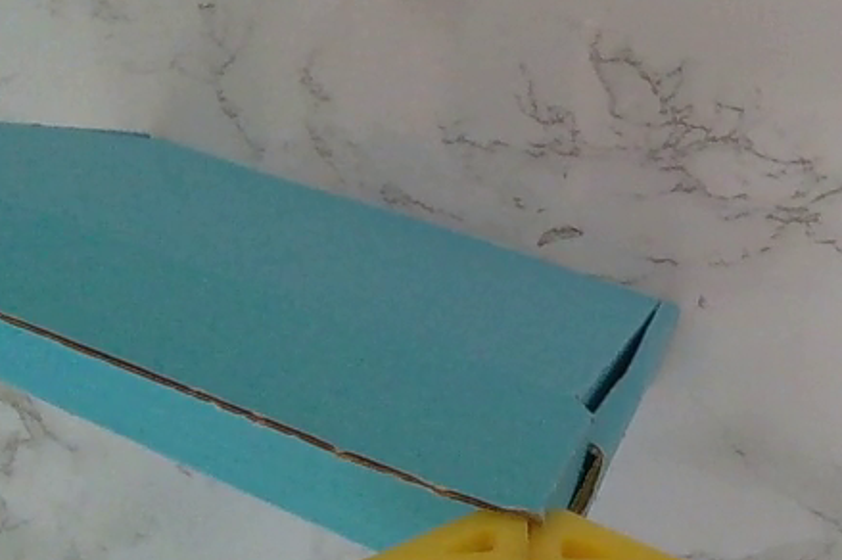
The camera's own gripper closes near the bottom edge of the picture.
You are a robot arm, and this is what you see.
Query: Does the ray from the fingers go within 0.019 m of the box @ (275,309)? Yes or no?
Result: no
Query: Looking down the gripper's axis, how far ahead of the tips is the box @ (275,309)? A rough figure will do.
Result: 0.05 m
